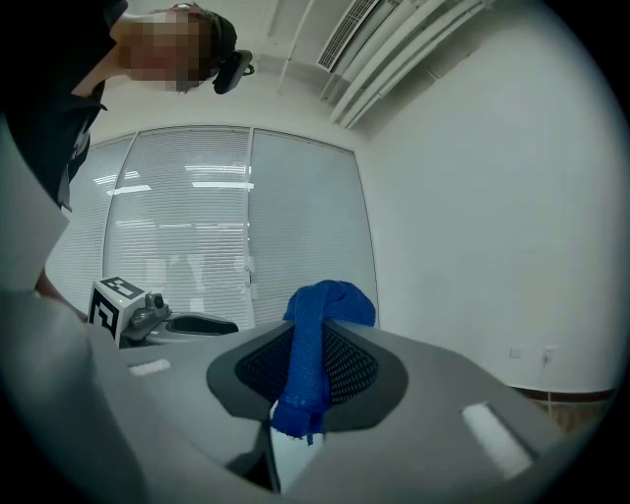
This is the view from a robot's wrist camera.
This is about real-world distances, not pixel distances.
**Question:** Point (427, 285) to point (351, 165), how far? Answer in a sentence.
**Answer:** From point (427, 285) to point (351, 165) it is 122 centimetres.

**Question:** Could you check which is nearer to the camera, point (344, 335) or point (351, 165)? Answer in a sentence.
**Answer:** Between point (351, 165) and point (344, 335), the nearer to the camera turns out to be point (344, 335).

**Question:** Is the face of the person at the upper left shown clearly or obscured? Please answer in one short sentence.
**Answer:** The face of the person is obscured by pixelation.

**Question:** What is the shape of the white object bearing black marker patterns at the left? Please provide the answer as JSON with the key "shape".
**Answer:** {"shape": "cube"}

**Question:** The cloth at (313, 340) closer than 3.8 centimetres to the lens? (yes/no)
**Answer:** No

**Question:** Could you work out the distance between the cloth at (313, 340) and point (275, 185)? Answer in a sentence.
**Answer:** In the real scene, the cloth at (313, 340) and point (275, 185) are separated by 110 centimetres, point to point.

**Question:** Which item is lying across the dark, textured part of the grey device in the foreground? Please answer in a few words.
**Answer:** A blue cloth

